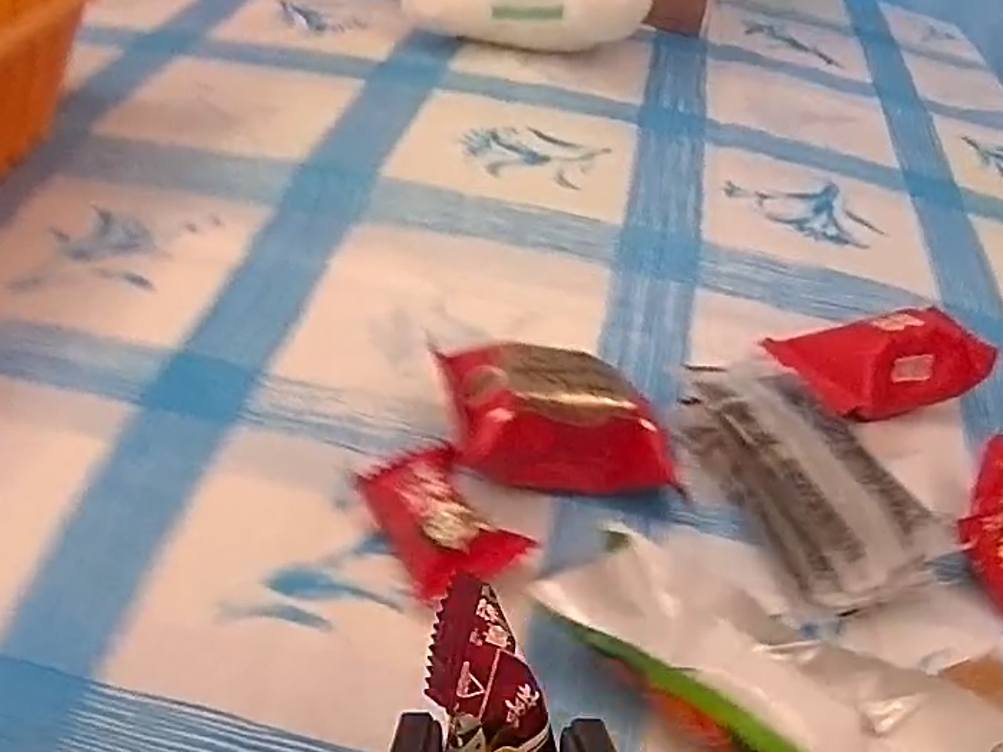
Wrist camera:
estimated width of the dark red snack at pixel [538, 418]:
0.049 m
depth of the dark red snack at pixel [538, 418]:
0.256 m
